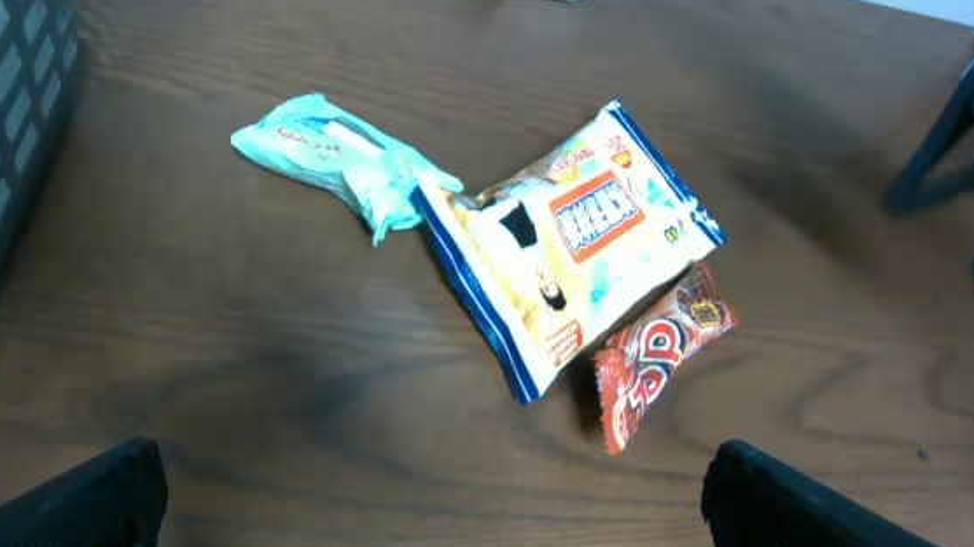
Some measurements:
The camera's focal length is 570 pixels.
[request] what depth is the teal packet at column 312, row 140 at
[mm] Just the number.
[reply] 341
[request] Which way, and how far, should the hand shift sideways to be centered on the teal packet at column 312, row 140? [mm]
[reply] left: 71
